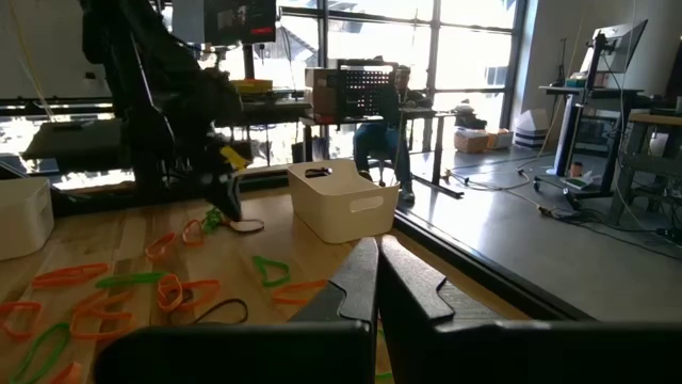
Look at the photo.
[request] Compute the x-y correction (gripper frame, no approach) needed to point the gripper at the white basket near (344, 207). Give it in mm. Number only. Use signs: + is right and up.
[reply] [-16, -140]
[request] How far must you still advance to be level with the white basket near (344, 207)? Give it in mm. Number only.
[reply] 367
